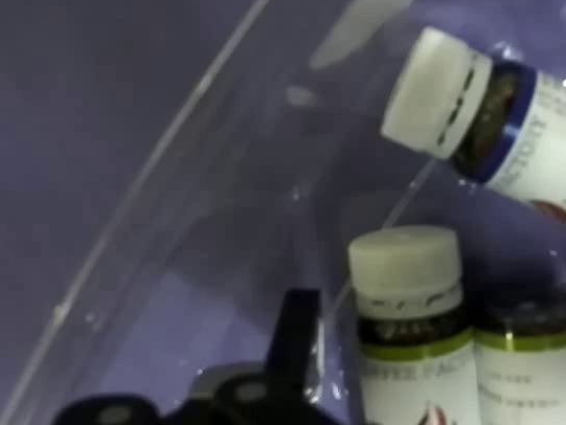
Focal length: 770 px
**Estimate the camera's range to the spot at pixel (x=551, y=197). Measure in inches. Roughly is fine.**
Depth: 5 in.

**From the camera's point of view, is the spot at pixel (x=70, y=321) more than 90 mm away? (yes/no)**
yes

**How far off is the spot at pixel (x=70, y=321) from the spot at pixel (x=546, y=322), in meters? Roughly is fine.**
Approximately 0.10 m.

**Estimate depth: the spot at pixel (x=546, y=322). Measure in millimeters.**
Roughly 144 mm.

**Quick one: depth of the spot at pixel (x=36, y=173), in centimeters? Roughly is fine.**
17 cm.

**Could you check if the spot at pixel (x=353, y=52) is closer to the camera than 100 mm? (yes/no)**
no

